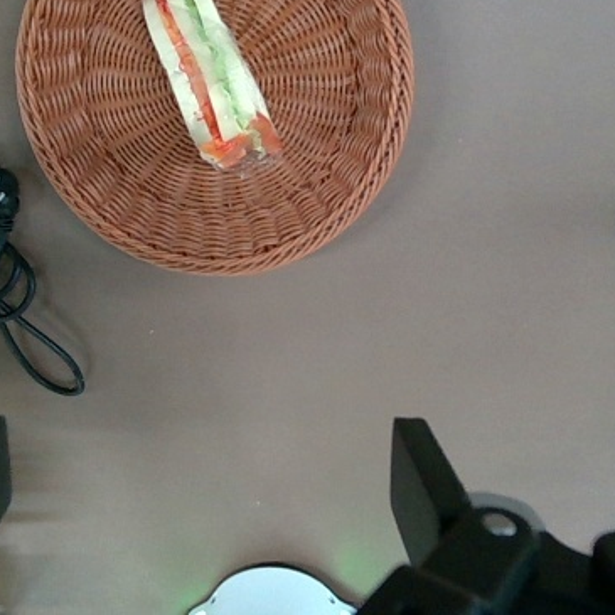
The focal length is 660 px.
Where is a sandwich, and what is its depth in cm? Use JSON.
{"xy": [209, 73], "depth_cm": 43.7}
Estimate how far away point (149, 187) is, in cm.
54.6
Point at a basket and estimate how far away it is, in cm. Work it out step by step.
Pixel: (90, 169)
Edge pixels: (16, 72), (411, 72)
Size in the image = 411 − 16 = 395 px
Actual size ≈ 28.9 cm
Depth = focal length × actual size ÷ size in the image = 660 × 28.9 ÷ 395 = 48.3 cm
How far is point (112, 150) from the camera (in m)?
0.539
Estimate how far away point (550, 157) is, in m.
0.527
